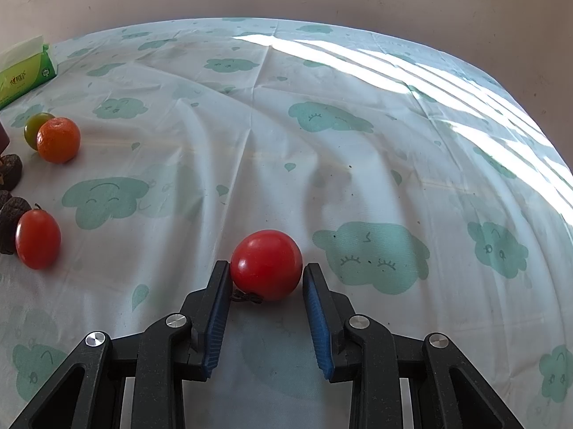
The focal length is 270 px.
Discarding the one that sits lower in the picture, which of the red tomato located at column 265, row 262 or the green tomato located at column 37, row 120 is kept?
the green tomato
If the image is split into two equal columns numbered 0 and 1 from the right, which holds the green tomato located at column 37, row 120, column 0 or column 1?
column 1
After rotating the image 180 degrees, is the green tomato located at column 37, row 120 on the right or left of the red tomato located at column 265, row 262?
right
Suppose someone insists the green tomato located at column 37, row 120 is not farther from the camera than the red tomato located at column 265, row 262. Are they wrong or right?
wrong
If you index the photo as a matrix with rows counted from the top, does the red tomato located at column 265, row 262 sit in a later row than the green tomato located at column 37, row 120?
yes
